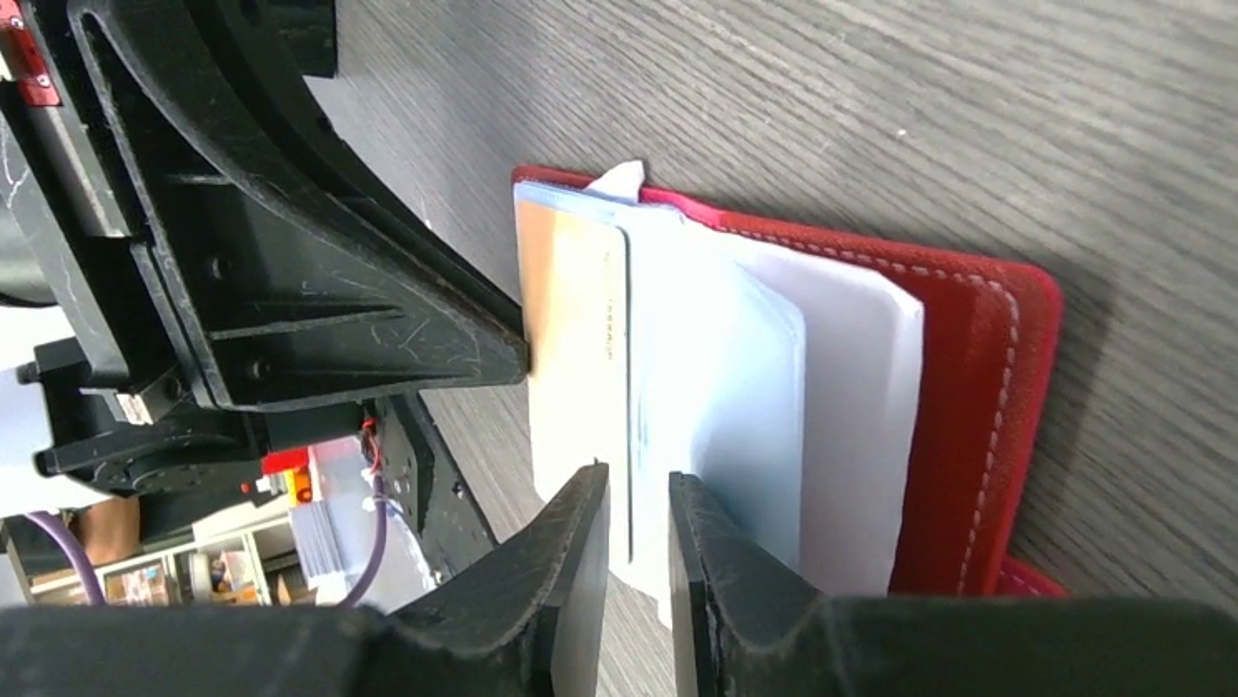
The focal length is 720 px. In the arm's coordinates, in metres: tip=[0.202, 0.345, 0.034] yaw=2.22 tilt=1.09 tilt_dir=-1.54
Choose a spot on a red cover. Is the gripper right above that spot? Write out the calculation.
Red cover: at (992, 300)
Going straight down, the gripper lands at: (709, 462)
Gap right in the picture ≈ 0.062 m
Gap up in the picture ≈ 0.047 m
Picture right, in the arm's axes = (cos(yaw), sin(yaw)) = (cos(2.22), sin(2.22)) = (-0.605, 0.797)
Picture up, in the arm's axes = (-sin(yaw), cos(yaw)) = (-0.797, -0.605)
Move = gap right × picture right + gap up × picture up = 0.062 × (-0.605, 0.797) + 0.047 × (-0.797, -0.605) = (-0.075, 0.021) m
New position = tip + move = (0.202, 0.345) + (-0.075, 0.021) = (0.127, 0.366) m
Length of the move = √((-0.075)² + 0.021²) = 0.078 m
Lined up (within 0.02 m)? 0.078 ≥ 0.02, so no
